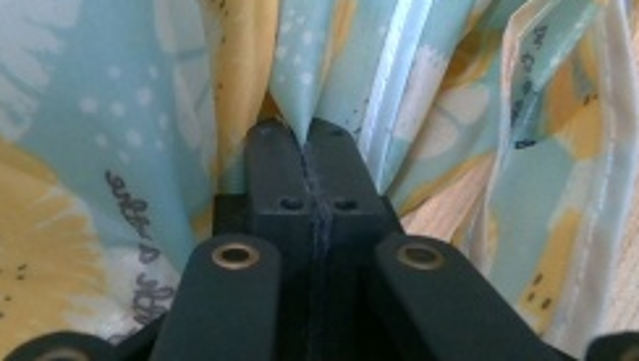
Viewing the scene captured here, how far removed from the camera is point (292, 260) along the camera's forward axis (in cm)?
8.2

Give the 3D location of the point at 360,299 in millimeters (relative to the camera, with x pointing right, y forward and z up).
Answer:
(5, 84, -17)

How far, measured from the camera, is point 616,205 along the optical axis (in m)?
0.118

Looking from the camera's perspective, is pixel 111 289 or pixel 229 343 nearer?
pixel 229 343

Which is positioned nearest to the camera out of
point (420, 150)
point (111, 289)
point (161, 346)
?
point (161, 346)

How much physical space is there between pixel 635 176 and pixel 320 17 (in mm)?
76

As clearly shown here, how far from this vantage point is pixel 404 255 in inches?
3.03

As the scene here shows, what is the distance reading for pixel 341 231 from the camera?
0.081 m

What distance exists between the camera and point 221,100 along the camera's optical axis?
10.6cm

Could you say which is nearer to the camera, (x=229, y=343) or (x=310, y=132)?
(x=229, y=343)

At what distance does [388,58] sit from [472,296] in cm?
4.9

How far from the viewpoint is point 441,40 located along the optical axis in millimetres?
106

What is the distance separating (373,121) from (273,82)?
0.019 meters

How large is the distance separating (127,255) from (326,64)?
49mm

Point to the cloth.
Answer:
(35, 82)

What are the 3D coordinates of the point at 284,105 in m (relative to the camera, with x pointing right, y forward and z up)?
(-0.007, 0.103, 0.014)

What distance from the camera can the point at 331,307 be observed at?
0.084 meters

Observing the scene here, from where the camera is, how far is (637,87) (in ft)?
0.440
